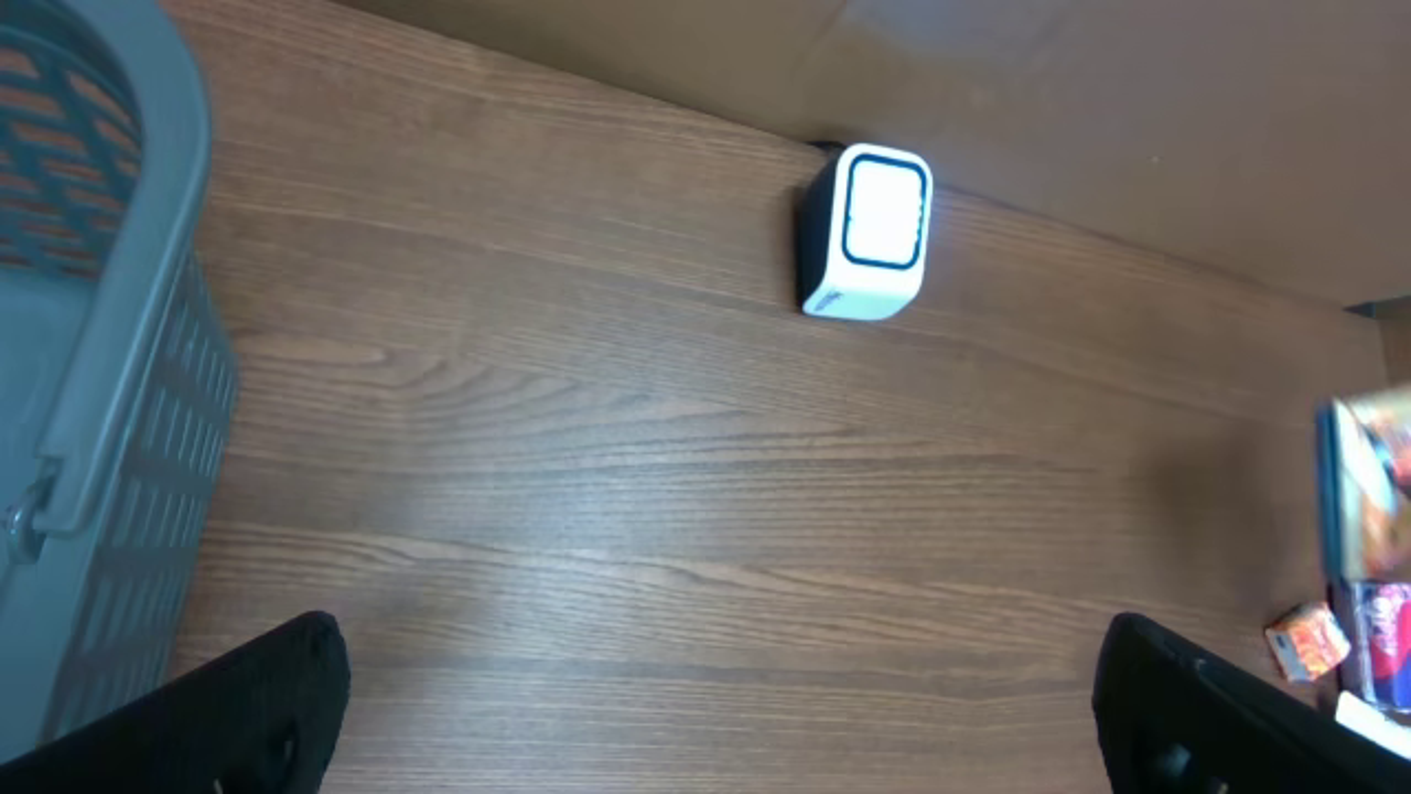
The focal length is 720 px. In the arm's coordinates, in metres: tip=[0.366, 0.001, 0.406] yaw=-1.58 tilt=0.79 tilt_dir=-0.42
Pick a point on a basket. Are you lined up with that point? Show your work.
Basket: pixel (115, 342)
Where the gripper would land if it went straight down: (468, 593)
Gap right in the image: about -0.119 m
Gap up in the image: about 0.071 m
Image right, in the arm's axes = (cos(yaw), sin(yaw)) = (cos(-1.58), sin(-1.58)) = (-0.009, -1.000)
Image up, in the arm's axes = (-sin(yaw), cos(yaw)) = (1.000, -0.009)
Move = gap right * image right + gap up * image up = -0.119 * (-0.009, -1.000) + 0.071 * (1.000, -0.009) = (0.072, 0.118) m
Goal = tip + move = (0.366, 0.001) + (0.072, 0.118) = (0.438, 0.119) m
Length of the move = sqrt(0.072^2 + 0.118^2) = 0.138 m
Lined up (within 0.02 m)? 0.138 >= 0.02, so no
